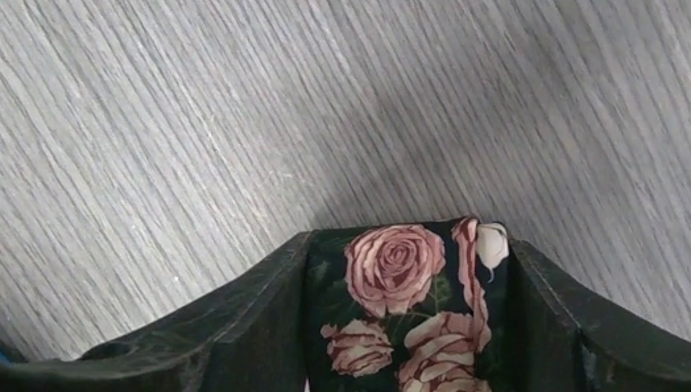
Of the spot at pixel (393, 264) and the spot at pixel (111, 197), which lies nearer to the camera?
The spot at pixel (393, 264)

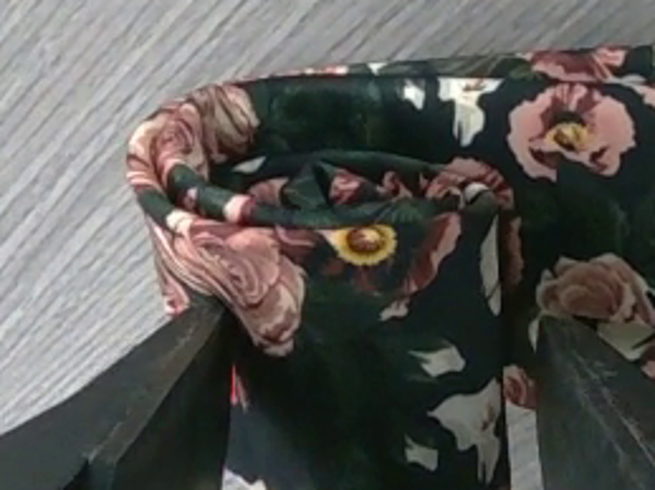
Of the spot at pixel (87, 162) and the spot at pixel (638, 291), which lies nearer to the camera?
The spot at pixel (638, 291)

